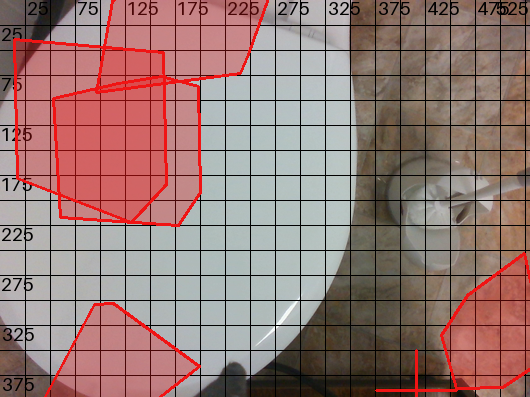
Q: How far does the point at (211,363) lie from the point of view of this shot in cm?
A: 39.8 centimeters
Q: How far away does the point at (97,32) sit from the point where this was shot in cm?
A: 40.9 centimeters
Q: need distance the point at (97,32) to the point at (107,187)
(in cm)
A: 12.6 centimeters
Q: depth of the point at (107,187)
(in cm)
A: 40.7 centimeters
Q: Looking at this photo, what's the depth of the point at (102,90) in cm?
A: 40.9 centimeters
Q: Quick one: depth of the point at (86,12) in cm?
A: 40.8 centimeters
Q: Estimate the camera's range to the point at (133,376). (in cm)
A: 40.3 centimeters
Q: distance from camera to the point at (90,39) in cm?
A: 40.8 centimeters
